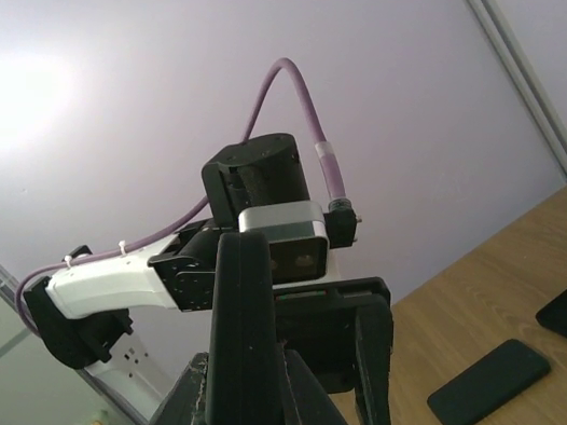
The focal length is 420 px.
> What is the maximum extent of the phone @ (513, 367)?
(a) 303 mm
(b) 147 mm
b
